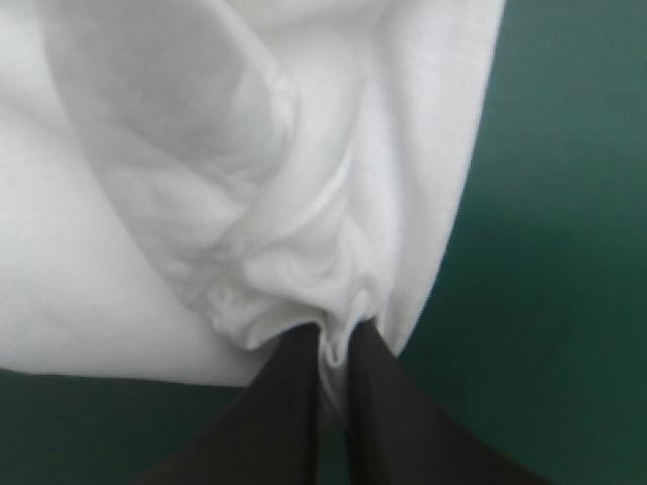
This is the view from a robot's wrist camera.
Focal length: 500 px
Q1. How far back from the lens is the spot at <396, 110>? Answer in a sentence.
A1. Seen from the camera, the spot at <396, 110> lies at a depth of 107 millimeters.

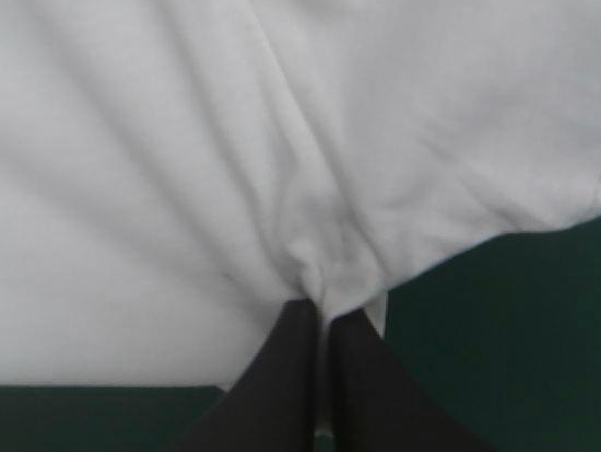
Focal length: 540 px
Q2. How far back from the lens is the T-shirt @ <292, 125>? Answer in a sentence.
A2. Seen from the camera, the T-shirt @ <292, 125> lies at a depth of 119 millimeters.

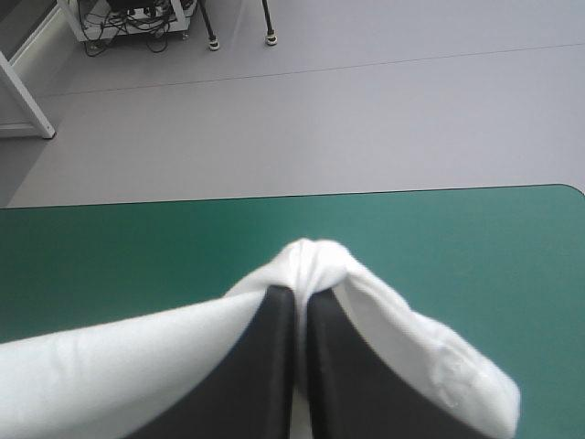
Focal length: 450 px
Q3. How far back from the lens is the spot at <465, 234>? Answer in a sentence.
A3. Seen from the camera, the spot at <465, 234> lies at a depth of 672 millimeters.

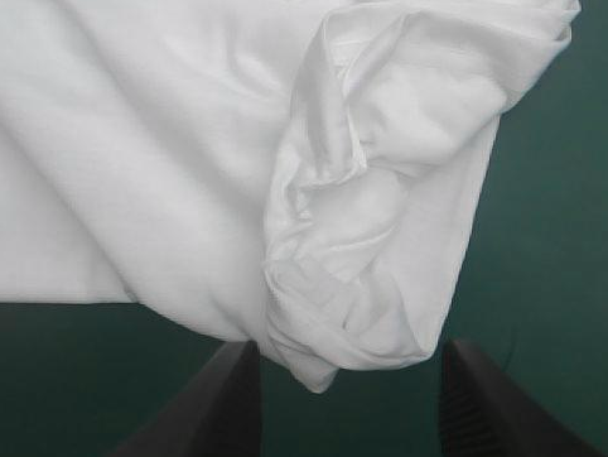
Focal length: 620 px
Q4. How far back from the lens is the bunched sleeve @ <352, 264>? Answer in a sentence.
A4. Seen from the camera, the bunched sleeve @ <352, 264> lies at a depth of 248 millimeters.

